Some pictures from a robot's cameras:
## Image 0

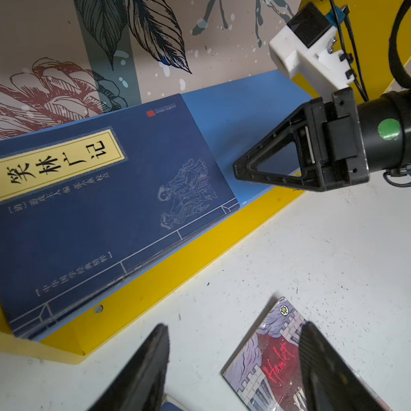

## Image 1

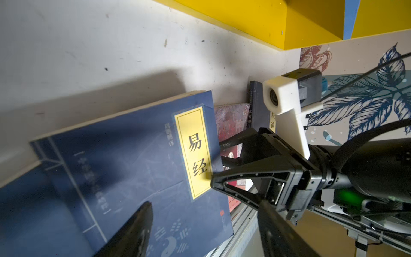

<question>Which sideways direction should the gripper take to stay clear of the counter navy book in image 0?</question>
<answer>Right</answer>
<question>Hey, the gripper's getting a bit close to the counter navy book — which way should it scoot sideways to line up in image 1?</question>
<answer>Left</answer>
